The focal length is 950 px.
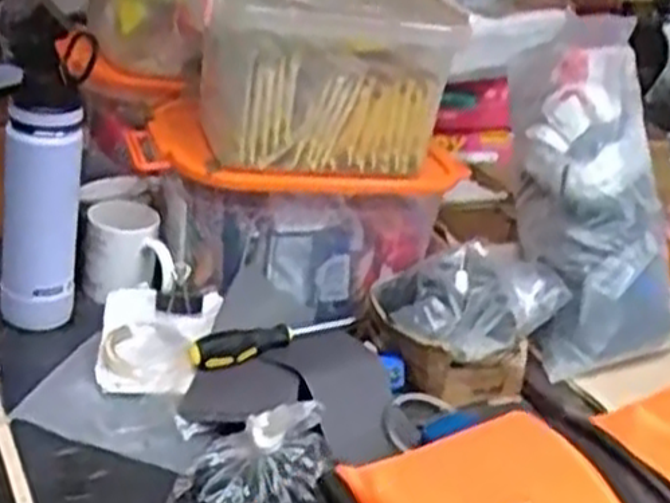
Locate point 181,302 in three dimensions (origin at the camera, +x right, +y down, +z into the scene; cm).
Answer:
(-16.1, 5.4, 99.1)

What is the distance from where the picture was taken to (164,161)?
98.2 cm

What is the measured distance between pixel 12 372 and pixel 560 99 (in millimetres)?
653

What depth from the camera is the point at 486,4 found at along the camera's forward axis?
1.461m

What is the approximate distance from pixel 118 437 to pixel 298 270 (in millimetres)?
308

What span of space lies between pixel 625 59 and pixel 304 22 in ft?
1.316

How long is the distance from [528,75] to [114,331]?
1.794 feet

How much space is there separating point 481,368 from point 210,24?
434 mm

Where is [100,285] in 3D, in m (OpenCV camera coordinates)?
(-0.254, 0.036, 1.015)

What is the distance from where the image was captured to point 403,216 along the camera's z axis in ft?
3.495

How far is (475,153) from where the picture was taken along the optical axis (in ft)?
4.514

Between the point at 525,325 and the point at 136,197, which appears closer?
the point at 525,325

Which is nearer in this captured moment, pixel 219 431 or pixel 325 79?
pixel 219 431

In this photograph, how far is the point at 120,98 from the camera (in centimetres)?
114.1

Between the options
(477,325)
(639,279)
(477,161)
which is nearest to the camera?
(477,325)

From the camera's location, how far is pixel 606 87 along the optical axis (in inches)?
42.11

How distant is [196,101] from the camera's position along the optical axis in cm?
107.2

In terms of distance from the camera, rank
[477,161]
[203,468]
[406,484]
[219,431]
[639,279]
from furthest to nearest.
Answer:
[477,161] → [639,279] → [219,431] → [203,468] → [406,484]

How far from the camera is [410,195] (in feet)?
3.460

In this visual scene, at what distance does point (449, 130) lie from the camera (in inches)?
52.59

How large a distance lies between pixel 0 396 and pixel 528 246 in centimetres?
60.9

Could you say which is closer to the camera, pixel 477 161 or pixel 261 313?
pixel 261 313

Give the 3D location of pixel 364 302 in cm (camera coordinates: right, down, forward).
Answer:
(3.3, 5.8, 107.6)
